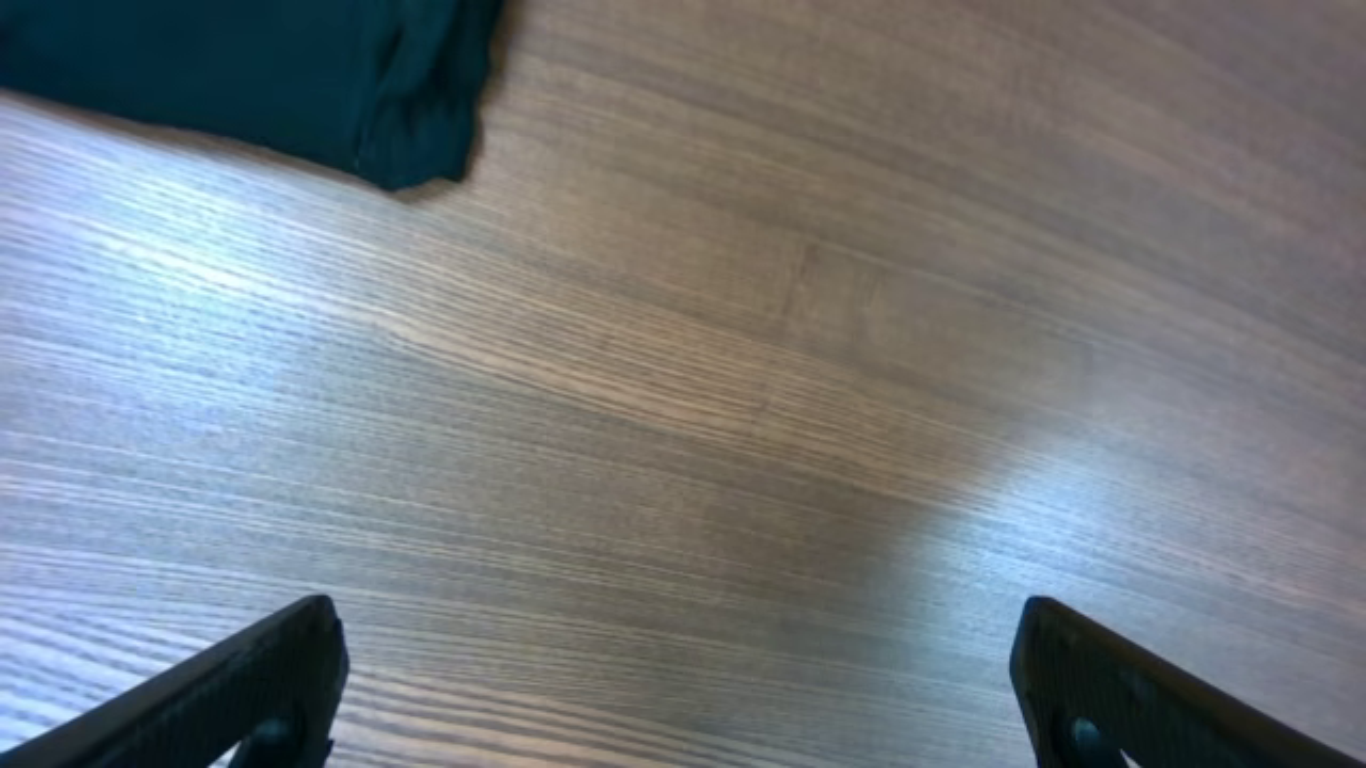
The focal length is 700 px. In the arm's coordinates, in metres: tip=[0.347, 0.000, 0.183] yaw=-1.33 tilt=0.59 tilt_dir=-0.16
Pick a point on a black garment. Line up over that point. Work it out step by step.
Black garment: at (338, 82)
Where the gripper would land: (559, 505)
Error right in the picture ≈ -0.083 m
Error up in the picture ≈ 0.148 m
Picture right, in the arm's axes = (cos(yaw), sin(yaw)) = (cos(-1.33), sin(-1.33)) = (0.238, -0.971)
Picture up, in the arm's axes = (-sin(yaw), cos(yaw)) = (0.971, 0.238)
Move = error right × picture right + error up × picture up = -0.083 × (0.238, -0.971) + 0.148 × (0.971, 0.238) = (0.124, 0.116) m
Goal = tip + move = (0.347, 0.000) + (0.124, 0.116) = (0.471, 0.116) m
Length of the move = √(0.124² + 0.116²) = 0.170 m
Lined up before moving (within 0.02 m)? 0.170 ≥ 0.02, so no
